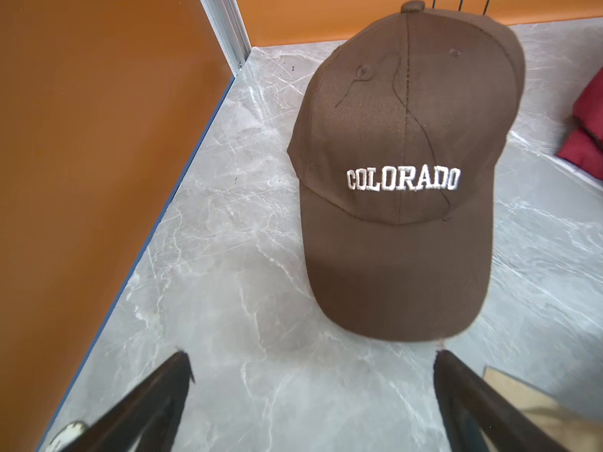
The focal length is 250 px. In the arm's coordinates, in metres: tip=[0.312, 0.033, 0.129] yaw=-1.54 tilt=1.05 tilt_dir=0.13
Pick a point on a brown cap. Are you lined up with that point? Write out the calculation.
Brown cap: pixel (410, 106)
Spot straight below the gripper: (338, 380)
Offset right in the picture ≈ 0.059 m
Offset up in the picture ≈ 0.124 m
Picture right, in the arm's axes = (cos(yaw), sin(yaw)) = (cos(-1.54), sin(-1.54)) = (0.031, -1.000)
Picture up, in the arm's axes = (-sin(yaw), cos(yaw)) = (1.000, 0.031)
Move = offset right × picture right + offset up × picture up = 0.059 × (0.031, -1.000) + 0.124 × (1.000, 0.031) = (0.126, -0.055) m
Target = tip + move = (0.312, 0.033) + (0.126, -0.055) = (0.438, -0.022) m
Length of the move = √(0.126² + (-0.055)²) = 0.137 m
Lined up (within 0.02 m)? 0.137 ≥ 0.02, so no
